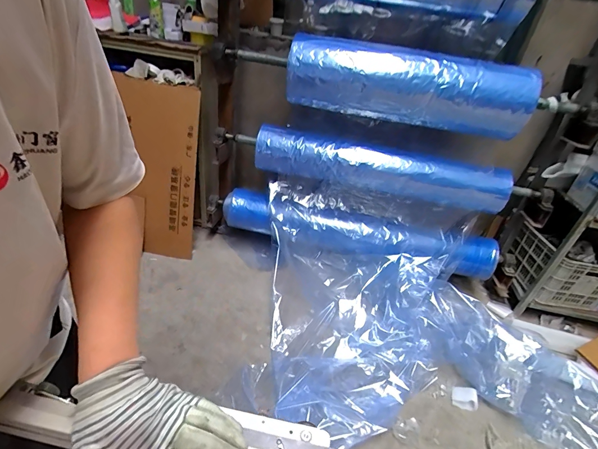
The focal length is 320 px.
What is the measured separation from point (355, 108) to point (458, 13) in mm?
574

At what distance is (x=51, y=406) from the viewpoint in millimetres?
317

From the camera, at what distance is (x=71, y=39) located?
225 millimetres

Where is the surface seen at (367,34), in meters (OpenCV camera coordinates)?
(0.333, -0.921, 1.557)

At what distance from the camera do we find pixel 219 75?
158.4 centimetres

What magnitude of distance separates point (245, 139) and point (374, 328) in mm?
1137

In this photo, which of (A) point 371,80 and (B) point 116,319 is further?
(A) point 371,80

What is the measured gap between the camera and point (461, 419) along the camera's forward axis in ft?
4.203

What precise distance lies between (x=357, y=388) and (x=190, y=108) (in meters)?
1.502

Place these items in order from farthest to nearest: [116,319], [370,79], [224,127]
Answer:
[224,127] > [370,79] > [116,319]

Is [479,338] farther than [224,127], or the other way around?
[224,127]

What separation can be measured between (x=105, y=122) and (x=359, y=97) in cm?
124.4

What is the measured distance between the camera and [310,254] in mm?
1810

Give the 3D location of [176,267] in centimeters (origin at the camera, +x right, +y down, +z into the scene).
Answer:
(-67.2, 23.5, 175.9)

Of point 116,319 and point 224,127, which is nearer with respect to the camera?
point 116,319

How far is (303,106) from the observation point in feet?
5.218

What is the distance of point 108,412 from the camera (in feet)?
0.938

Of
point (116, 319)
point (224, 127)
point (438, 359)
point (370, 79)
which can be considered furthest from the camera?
point (224, 127)

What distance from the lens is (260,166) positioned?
164.7 centimetres

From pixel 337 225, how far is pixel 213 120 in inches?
33.78

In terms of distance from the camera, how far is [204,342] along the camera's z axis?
4.664 feet

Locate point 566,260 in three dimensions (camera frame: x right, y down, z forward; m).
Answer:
(1.358, 0.184, 1.631)

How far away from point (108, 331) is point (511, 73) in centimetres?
158.9
